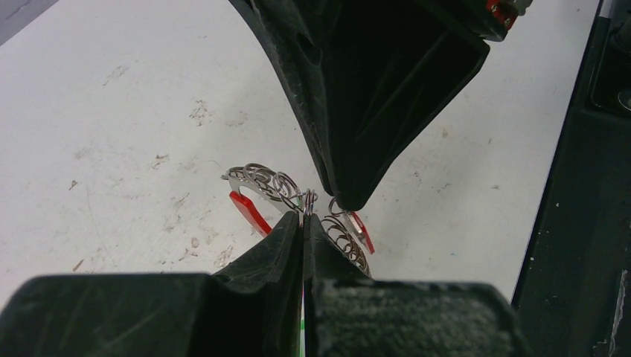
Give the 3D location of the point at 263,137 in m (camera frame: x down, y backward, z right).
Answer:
(-0.048, -0.342, -0.054)

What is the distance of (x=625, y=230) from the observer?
0.264 m

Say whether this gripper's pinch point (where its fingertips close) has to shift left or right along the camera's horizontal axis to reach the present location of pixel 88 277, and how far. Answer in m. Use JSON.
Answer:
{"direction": "left", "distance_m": 0.019}

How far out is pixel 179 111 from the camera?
36.9 cm

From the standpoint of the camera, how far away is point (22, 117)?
0.389 m

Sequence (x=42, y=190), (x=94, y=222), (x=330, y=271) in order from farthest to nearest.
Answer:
(x=42, y=190), (x=94, y=222), (x=330, y=271)

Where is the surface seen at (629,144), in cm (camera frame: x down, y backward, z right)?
(-3.5, -29.7, 29.4)

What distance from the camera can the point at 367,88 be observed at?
0.109 m

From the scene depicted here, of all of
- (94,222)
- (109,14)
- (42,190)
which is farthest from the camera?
(109,14)

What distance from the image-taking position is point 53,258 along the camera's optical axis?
303 mm

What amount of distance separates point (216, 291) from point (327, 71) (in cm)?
7.0

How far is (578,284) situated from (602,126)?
0.535ft

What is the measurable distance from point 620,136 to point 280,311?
0.380 meters

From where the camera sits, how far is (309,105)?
110 mm

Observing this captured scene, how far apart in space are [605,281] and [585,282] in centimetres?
1.4

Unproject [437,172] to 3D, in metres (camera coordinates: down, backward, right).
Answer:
(-0.010, -0.305, 0.117)

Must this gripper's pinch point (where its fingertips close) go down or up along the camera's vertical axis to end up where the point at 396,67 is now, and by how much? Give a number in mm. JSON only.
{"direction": "up", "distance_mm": 56}

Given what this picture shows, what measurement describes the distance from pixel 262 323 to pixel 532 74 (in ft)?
1.334

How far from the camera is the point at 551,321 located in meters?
0.241

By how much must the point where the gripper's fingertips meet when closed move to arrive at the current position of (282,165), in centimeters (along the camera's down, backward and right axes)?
(-3.4, -17.4, -2.6)

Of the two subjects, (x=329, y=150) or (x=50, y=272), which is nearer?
(x=329, y=150)

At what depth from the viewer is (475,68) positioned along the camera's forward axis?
4.31 inches

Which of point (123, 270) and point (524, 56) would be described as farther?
point (524, 56)

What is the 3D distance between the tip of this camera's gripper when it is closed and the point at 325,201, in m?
0.153

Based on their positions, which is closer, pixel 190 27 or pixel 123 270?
pixel 123 270

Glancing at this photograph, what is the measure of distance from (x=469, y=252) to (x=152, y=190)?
1.000 ft

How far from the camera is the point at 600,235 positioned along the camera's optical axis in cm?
26.5
